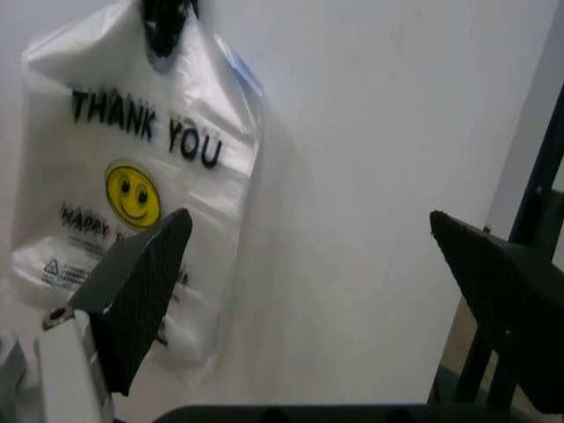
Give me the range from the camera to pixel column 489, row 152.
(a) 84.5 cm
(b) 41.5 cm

b

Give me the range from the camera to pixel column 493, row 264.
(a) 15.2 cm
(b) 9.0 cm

b

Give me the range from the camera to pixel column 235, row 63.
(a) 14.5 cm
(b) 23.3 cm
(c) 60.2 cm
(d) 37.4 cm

d

